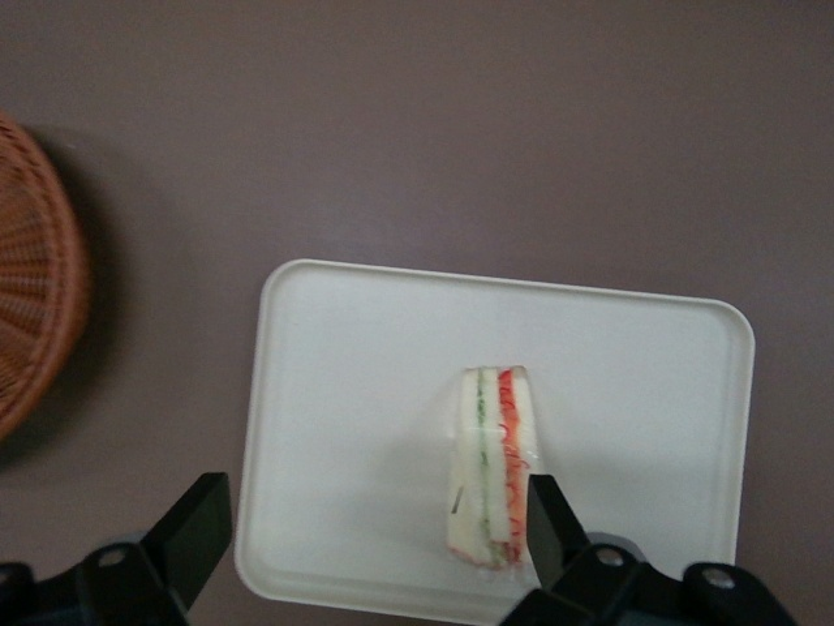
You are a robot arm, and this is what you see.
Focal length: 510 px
<question>Along the gripper's pointing direction, how far is the fingertip plane from the tray seen at [641, 377], in cm? Number only.</question>
<answer>22.4</answer>
<question>Horizontal alignment with the tray seen at [641, 377] requires moving which way, left or right?</question>
<answer>right</answer>
